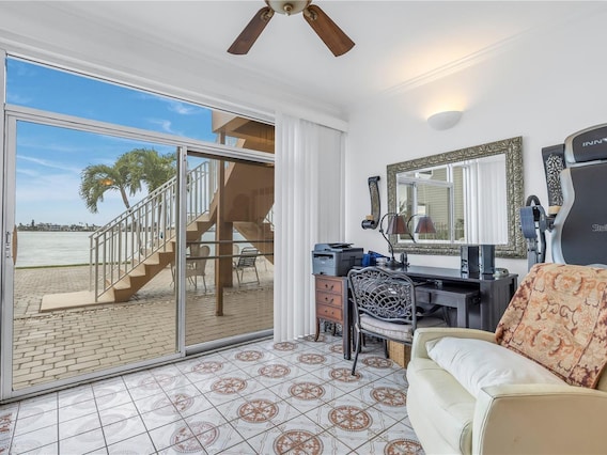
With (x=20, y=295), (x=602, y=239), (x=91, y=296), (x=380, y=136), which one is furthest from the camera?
(x=380, y=136)

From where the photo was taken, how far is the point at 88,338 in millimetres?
2707

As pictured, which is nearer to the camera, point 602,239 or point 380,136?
point 602,239

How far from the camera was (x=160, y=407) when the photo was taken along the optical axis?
2039 mm

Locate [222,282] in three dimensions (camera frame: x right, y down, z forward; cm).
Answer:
(-82, 56, 323)

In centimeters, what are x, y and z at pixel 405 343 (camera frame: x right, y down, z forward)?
(72, 82, 231)

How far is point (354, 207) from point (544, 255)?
2.02m

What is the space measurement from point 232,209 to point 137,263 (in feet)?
3.35

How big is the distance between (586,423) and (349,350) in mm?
1913

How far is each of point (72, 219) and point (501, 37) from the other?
3.64 meters

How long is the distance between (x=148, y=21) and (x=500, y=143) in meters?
2.92

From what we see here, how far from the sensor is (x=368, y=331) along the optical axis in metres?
2.52

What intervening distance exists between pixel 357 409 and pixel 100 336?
2288mm

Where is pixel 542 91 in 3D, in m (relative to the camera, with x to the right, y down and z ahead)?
(1.80, -1.03, 2.52)

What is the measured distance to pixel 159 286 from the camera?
9.61ft

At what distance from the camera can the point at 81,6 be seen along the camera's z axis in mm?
2148

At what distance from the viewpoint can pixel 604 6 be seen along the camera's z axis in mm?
2265

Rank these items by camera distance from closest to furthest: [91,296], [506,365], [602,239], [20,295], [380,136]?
[506,365] → [602,239] → [20,295] → [91,296] → [380,136]

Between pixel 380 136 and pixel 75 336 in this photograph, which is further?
pixel 380 136

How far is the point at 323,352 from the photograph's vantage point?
119 inches

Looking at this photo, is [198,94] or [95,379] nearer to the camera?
[95,379]

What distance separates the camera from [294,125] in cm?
347

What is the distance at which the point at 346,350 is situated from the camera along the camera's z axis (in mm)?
2864
